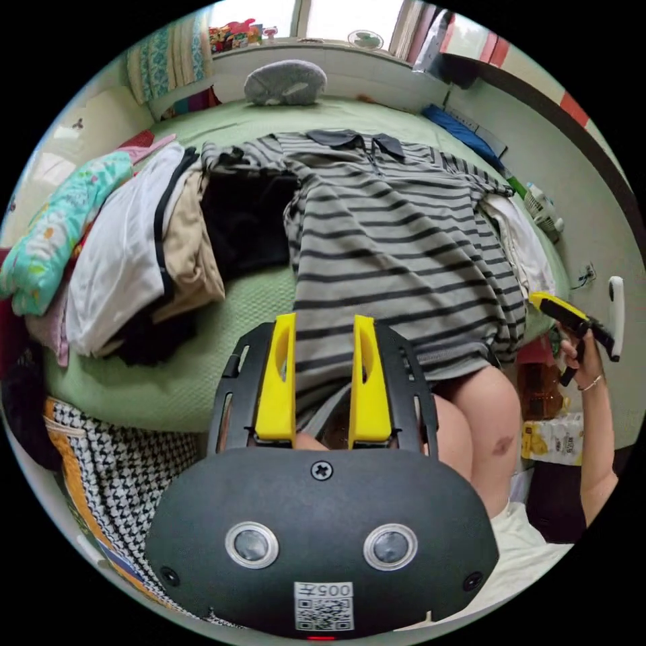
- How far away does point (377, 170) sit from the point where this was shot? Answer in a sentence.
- The camera sees point (377, 170) at a depth of 0.344m.
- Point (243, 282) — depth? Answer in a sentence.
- The distance between the camera and point (243, 282) comes out to 0.247m.
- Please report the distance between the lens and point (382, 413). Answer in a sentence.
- The range from the camera to point (382, 413) is 0.069m.
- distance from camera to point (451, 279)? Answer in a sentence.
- Measured from the camera, point (451, 279) is 0.271m away.
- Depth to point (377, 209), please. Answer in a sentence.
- Point (377, 209) has a depth from the camera of 0.297m.
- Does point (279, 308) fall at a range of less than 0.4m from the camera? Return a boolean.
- True
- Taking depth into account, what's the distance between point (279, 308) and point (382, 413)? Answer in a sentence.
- Between point (279, 308) and point (382, 413), the distance is 0.208m.
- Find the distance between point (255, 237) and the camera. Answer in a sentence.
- Seen from the camera, point (255, 237) lies at a depth of 0.246m.
